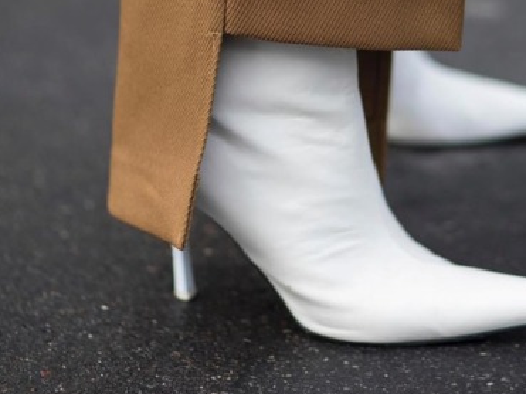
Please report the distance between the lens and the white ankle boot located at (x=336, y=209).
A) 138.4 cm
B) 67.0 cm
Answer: A)
